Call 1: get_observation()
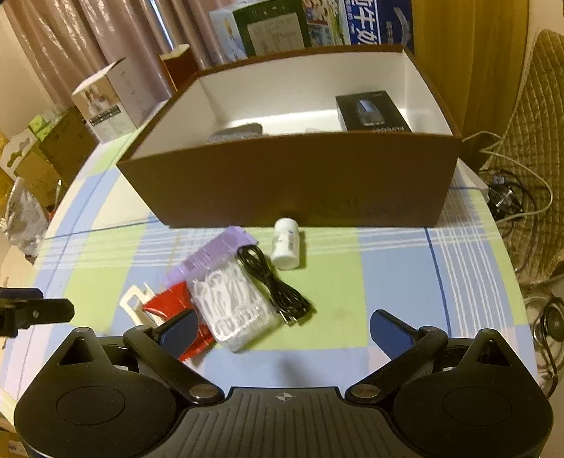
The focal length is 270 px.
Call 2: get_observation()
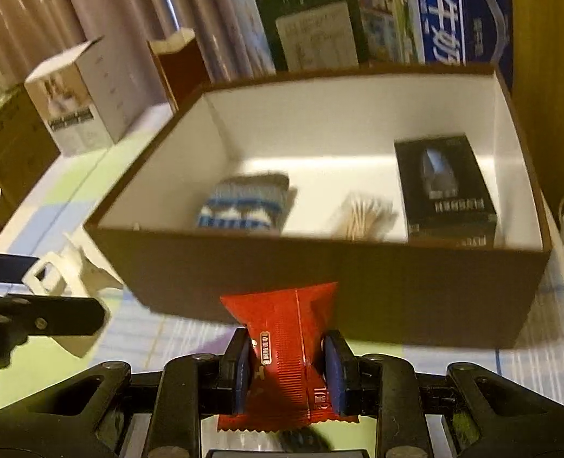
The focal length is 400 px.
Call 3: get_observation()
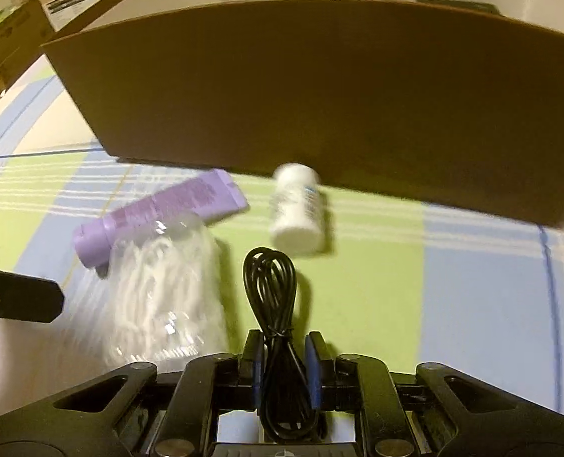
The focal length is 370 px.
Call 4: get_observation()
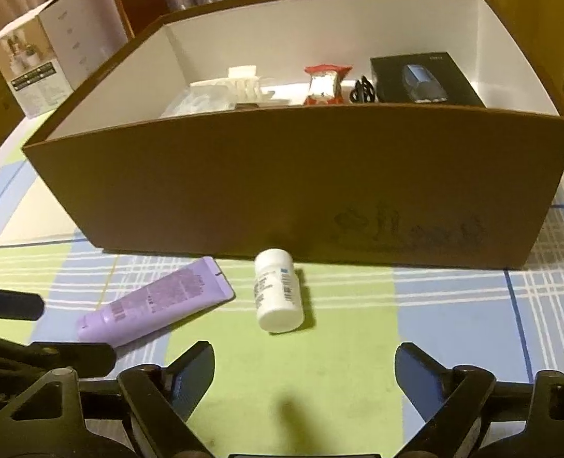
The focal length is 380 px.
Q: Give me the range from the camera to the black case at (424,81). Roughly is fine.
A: 295 mm.
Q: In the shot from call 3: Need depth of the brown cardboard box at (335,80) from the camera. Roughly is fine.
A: 162 mm.
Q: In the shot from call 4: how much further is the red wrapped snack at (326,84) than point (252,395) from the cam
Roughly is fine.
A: 148 mm.
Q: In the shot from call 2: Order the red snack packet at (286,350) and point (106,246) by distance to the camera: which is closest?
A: The red snack packet at (286,350).
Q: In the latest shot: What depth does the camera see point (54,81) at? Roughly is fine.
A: 551 mm.
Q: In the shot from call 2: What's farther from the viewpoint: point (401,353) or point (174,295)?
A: Point (174,295).
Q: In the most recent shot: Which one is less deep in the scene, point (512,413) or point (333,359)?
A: Point (512,413).
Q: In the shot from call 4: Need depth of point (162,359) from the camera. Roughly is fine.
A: 234 mm.
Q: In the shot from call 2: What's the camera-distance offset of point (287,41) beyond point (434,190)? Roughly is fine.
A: 118 mm.
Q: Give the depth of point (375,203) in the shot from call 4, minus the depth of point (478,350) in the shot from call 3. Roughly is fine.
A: 49 mm.
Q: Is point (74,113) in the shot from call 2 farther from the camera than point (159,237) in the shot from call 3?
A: Yes.
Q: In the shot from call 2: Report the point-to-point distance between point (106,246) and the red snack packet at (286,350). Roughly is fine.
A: 239 mm.
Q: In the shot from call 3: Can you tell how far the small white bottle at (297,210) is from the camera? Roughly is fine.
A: 191 mm.
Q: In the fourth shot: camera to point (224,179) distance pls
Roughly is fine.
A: 213 mm.
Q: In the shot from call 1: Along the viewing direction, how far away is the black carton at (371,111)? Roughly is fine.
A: 326 mm.
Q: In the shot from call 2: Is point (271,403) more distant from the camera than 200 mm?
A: No.
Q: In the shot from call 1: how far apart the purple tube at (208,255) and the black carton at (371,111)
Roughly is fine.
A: 271 mm.
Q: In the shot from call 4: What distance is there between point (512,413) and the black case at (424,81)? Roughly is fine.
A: 291 mm.
